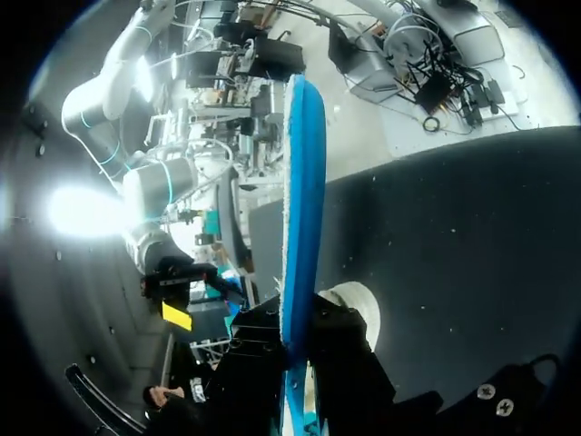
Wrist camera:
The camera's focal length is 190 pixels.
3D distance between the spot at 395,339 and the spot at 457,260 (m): 0.116
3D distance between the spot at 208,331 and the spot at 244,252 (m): 1.091
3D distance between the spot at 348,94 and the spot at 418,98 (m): 0.599
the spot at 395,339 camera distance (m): 0.165
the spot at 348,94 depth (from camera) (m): 1.051
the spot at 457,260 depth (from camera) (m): 0.110
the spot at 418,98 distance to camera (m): 0.577
